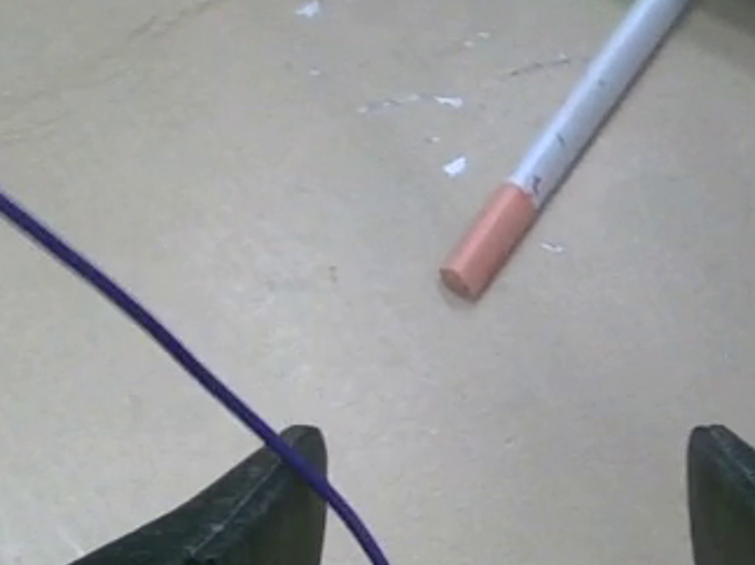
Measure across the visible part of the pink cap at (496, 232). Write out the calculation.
Actual size: about 3.3 cm
Edge pixels: (453, 292), (524, 193)
Apparent size = sqrt((524 - 453)^2 + (292 - 193)^2) = 122 px
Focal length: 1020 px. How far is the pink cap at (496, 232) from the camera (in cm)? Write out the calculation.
Depth = focal length * actual size / apparent size = 1020 * 3.3 / 122 = 27.6 cm
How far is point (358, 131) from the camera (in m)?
0.296
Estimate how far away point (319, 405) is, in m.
0.269
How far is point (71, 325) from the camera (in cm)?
27.8
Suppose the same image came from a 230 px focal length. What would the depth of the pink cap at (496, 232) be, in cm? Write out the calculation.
Depth = focal length * actual size / apparent size = 230 * 3.3 / 122 = 6.2 cm
